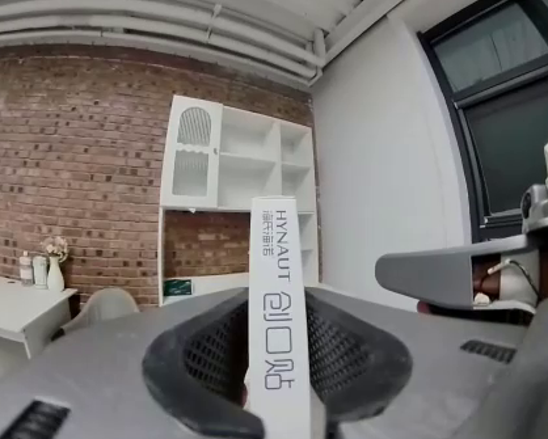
Input: Is the box seen at (278, 309) less than 5 centimeters from the camera? (yes/no)
Output: No
Input: Depth check: which is nearer the camera, the spot at pixel (270, 101) or the spot at pixel (424, 226)?
Output: spot at pixel (424, 226)
Input: How far is the spot at pixel (109, 172) from where the picture was taken? Give it in cm.
Output: 102.7
Input: Distance, the spot at pixel (113, 233) to the spot at pixel (270, 101)? Give it in cm.
Output: 166.3
Input: Is the spot at pixel (239, 127) nearer the camera than the spot at pixel (113, 233), or is it the reverse?
Output: spot at pixel (113, 233)
Input: Guess how far the spot at pixel (137, 84) is from the lens. Give it in cm.
Output: 106.4
Input: What's the depth of the spot at pixel (395, 189) in this frame? Give it in cm.
Output: 115.5
